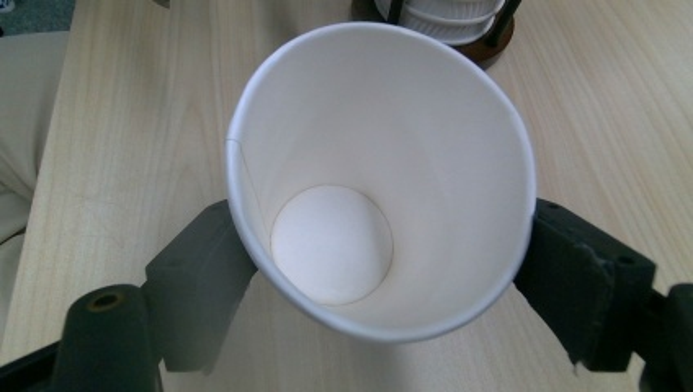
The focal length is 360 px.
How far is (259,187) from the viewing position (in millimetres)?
97

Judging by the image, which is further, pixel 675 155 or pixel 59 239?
pixel 675 155

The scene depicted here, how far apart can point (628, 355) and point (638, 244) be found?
0.15 m

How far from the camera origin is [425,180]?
12.2 cm

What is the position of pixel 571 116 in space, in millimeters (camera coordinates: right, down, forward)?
(137, -48, 215)

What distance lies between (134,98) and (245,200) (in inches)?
6.43

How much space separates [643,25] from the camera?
0.26 meters

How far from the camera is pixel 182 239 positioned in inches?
2.88

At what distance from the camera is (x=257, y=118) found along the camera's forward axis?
81mm

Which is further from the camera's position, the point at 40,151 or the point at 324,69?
the point at 40,151

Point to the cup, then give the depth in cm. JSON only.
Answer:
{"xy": [384, 182], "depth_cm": 15.0}

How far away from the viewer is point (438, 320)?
2.76 inches

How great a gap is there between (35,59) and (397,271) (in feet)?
1.14

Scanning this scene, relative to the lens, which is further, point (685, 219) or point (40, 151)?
point (40, 151)

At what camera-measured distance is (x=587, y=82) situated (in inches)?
8.98

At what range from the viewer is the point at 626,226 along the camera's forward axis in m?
0.19

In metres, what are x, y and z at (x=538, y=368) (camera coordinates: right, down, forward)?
(0.084, 0.076, 0.155)

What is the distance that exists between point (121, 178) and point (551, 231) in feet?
0.60
